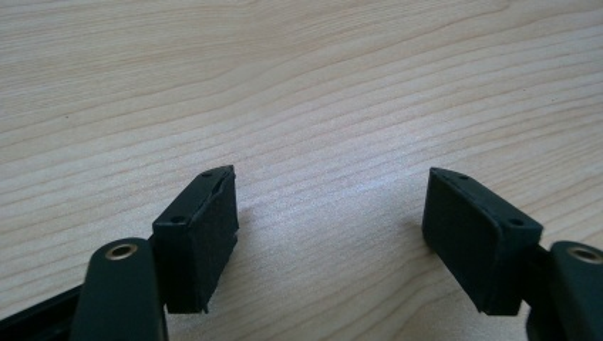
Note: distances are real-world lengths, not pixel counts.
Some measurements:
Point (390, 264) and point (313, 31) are 12.1 cm apart.
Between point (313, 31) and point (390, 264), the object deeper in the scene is point (313, 31).
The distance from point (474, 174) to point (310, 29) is 10.6 cm.
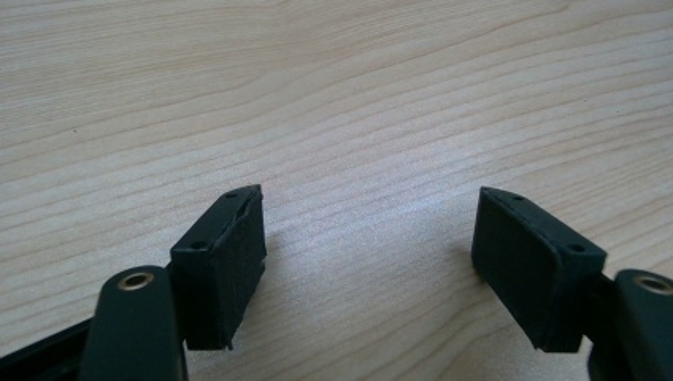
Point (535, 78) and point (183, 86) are 14.9 cm apart.
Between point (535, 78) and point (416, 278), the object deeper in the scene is point (535, 78).
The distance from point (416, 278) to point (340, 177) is 4.3 cm.
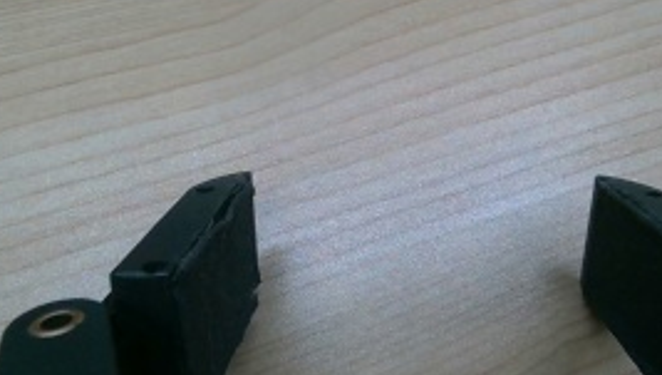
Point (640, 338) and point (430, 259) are 4.4 cm apart.
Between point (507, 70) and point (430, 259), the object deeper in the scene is point (507, 70).
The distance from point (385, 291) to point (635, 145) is 6.8 cm.
